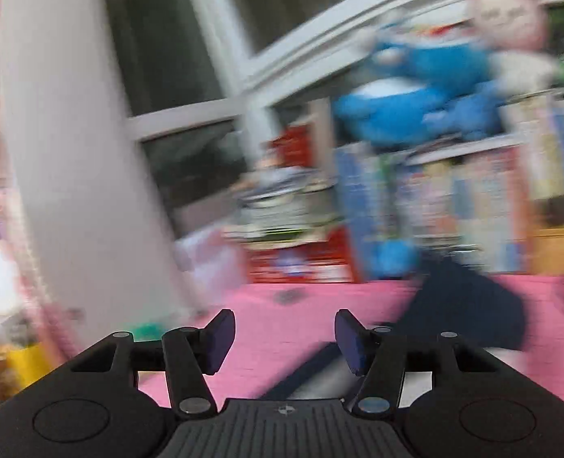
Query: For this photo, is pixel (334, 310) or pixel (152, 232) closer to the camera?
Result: That's pixel (334, 310).
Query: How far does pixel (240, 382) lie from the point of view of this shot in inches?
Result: Pixel (240, 382) sits about 16.6 inches away.
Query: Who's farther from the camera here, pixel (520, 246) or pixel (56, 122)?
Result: That would be pixel (56, 122).
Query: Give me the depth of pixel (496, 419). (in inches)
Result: Approximately 1.6 inches.
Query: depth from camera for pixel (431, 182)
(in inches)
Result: Depth: 19.7 inches.
